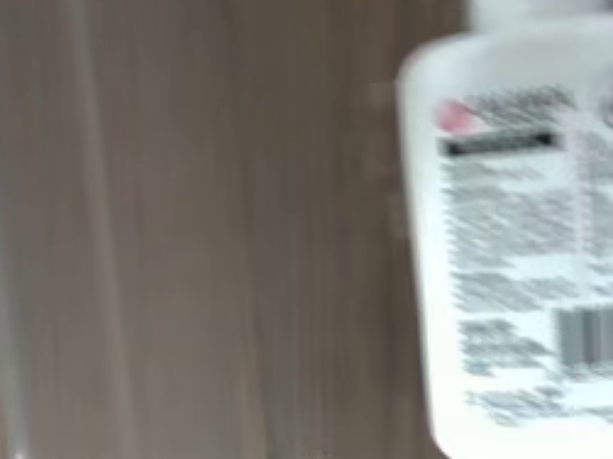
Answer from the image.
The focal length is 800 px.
Between the point at 560,169 and the point at 101,382, what's closest to the camera?
A: the point at 560,169
B: the point at 101,382
A
Give me the direct distance from the point at 560,169 to the point at 196,281.
A: 0.231m
B: 0.068m
C: 0.154m
D: 0.102m
D
Judge whether the point at 111,35 lies more than 0.14m away from the camera.
A: Yes
B: No
A
Looking at this photo, what's the depth of the point at 196,281?
A: 0.152m
B: 0.106m
C: 0.074m
D: 0.218m
D
Depth of the point at 328,428 from the viewer?
A: 0.214m
B: 0.104m
A
How far is the point at 111,35 located from the point at 284,172?
A: 0.060m
B: 0.249m
C: 0.122m
D: 0.029m
A
